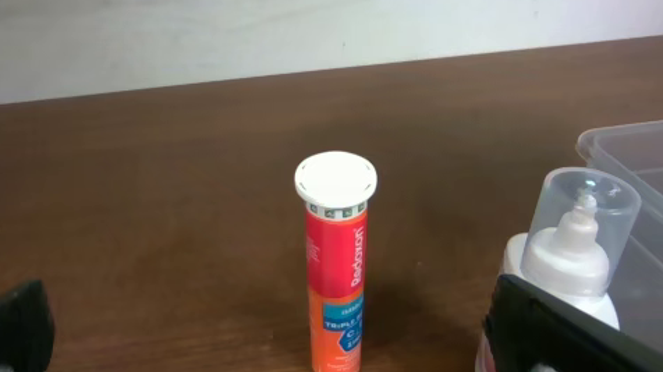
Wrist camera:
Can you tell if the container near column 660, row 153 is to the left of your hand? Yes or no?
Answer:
no
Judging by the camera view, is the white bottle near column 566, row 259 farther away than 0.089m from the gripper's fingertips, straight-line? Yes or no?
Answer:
yes
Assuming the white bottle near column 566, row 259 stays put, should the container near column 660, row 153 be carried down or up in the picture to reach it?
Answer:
down
